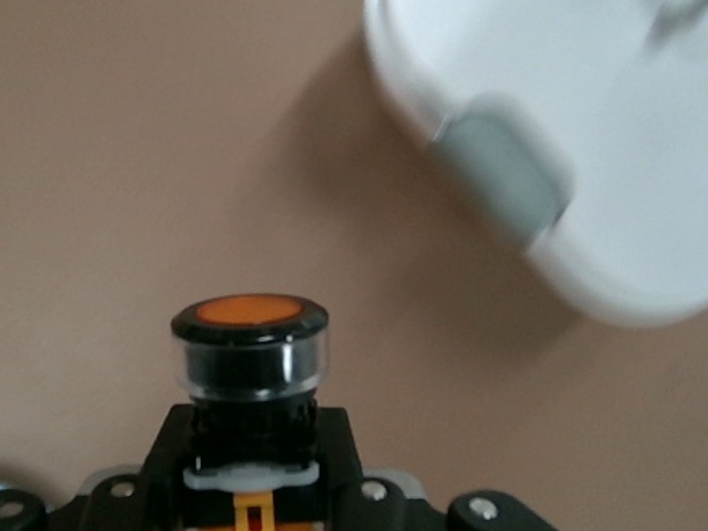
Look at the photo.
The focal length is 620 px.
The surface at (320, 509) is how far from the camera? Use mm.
127 mm
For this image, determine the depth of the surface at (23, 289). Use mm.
405 mm
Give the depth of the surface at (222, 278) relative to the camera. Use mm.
423 mm
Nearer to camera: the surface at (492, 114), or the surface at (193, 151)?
the surface at (492, 114)
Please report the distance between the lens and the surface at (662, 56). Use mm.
283 mm
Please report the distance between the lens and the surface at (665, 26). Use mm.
281 mm
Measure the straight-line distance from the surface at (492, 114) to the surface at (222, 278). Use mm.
226 mm
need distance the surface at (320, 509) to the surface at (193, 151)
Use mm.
323 mm
